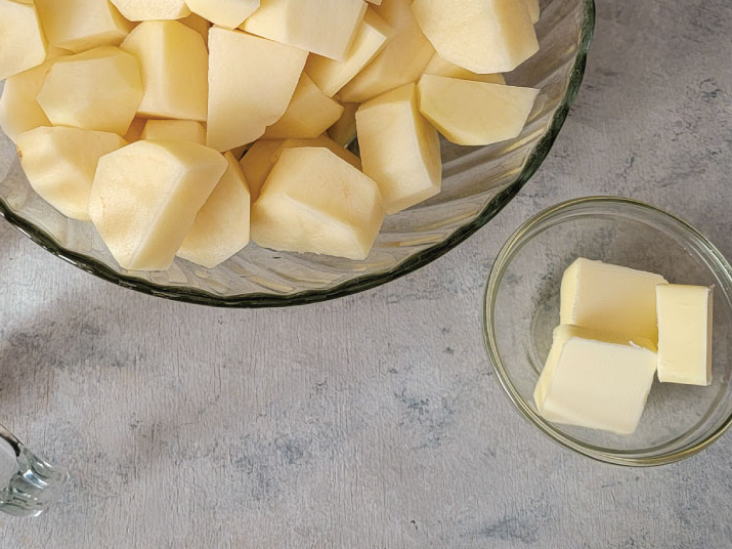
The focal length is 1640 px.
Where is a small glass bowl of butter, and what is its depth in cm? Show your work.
Position in the image: (607, 341)
Endpoints: (511, 236), (728, 424)
Apparent span = √((728 − 511)² + (424 − 236)²) = 287 px
Real span ≈ 10.1 cm
Distance from the camera = focal length × real span ÷ apparent span = 1640 × 10.1 ÷ 287 = 57.7 cm
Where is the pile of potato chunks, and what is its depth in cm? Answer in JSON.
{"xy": [241, 17], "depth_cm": 50.5}
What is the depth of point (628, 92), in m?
0.601
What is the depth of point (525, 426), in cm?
57.7
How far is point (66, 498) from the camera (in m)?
0.573
